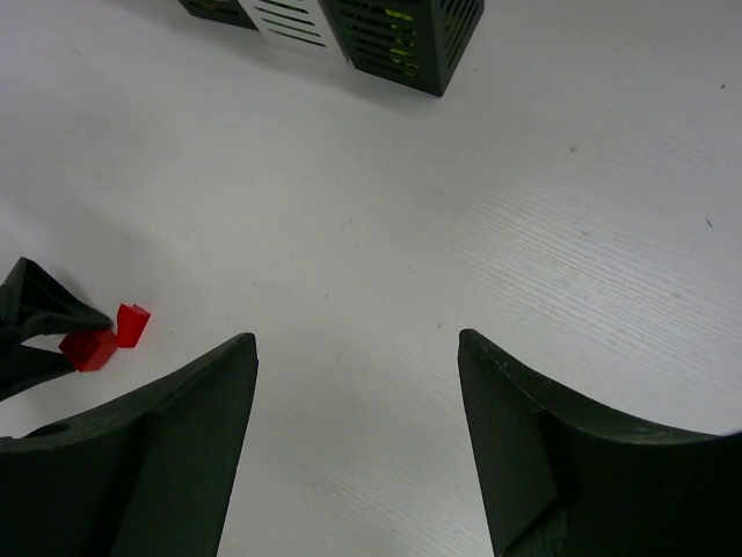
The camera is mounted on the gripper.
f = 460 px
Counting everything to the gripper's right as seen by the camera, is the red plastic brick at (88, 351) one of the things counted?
no

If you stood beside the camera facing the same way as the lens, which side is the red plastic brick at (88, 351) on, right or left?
left

